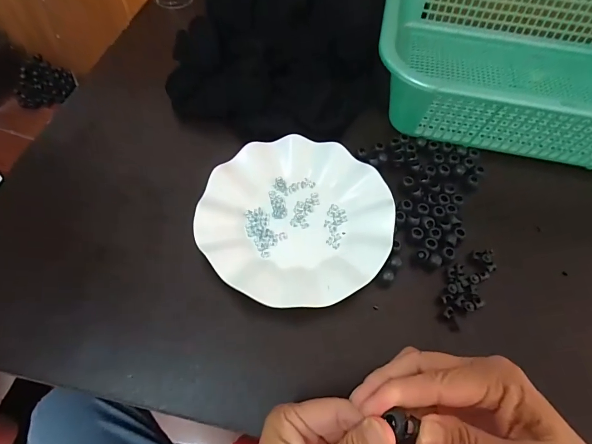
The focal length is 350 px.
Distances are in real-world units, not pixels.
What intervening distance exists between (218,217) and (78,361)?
0.168 meters

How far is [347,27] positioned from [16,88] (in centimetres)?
70.5

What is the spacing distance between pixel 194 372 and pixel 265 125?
26.7 centimetres

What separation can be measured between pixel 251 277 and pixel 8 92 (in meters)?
0.738

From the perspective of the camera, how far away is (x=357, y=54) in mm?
422

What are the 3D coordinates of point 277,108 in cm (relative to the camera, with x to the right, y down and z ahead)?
(-2.1, -12.9, 39.6)

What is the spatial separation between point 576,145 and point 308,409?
1.260 ft

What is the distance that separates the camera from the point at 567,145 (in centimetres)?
37.4

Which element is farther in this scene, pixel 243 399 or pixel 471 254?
pixel 471 254

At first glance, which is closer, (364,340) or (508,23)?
(364,340)

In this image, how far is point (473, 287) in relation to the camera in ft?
1.070

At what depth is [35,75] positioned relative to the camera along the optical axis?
2.292 feet

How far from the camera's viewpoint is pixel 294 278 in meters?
0.318

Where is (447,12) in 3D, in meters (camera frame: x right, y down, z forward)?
(0.222, -0.306, 0.510)

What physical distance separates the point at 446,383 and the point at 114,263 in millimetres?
294

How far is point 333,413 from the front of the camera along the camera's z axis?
0.215 meters

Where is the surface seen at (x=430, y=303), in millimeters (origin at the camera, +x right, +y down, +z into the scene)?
(126, 76, 326)

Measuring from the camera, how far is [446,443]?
18.5 cm

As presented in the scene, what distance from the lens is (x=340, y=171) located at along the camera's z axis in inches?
14.76

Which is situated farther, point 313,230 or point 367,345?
point 313,230

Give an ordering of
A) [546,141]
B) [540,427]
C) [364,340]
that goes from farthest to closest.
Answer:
[546,141]
[364,340]
[540,427]

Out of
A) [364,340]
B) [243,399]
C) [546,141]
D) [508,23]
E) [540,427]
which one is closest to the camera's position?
[540,427]

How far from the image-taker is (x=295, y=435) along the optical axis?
0.210m
